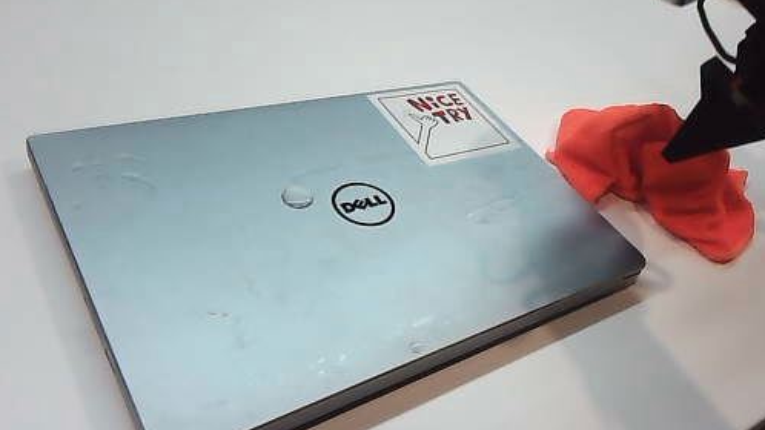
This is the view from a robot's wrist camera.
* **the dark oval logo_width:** 0.039 meters
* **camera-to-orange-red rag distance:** 0.558 meters
